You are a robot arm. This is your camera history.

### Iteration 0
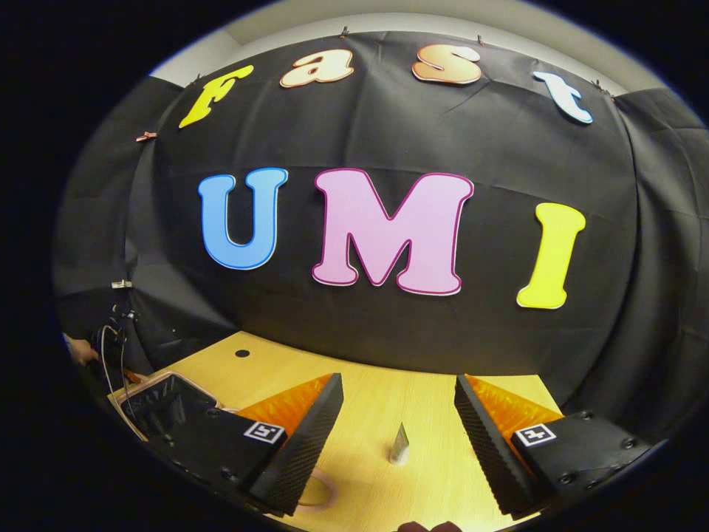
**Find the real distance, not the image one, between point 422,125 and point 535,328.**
66.9 cm

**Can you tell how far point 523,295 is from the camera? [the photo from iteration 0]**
46.6 cm


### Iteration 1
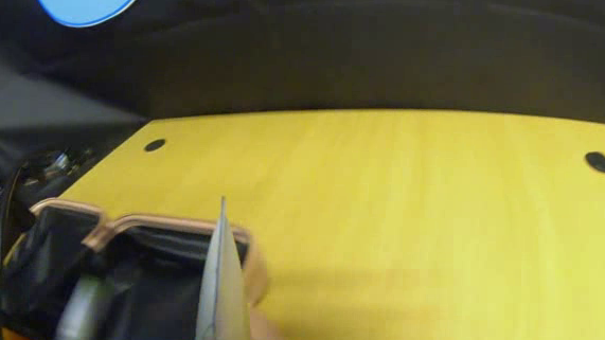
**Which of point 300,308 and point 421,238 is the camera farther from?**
point 421,238

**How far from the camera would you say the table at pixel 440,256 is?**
35.2 cm

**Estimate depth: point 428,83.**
55.7 cm


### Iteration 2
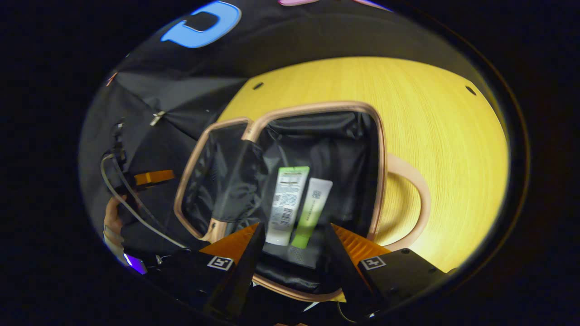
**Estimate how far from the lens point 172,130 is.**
47.3 cm

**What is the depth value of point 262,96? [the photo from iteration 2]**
49.2 cm

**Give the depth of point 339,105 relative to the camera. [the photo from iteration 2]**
20.9 cm

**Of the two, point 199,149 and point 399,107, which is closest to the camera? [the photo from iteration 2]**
point 399,107

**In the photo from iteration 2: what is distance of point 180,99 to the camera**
48.7 cm

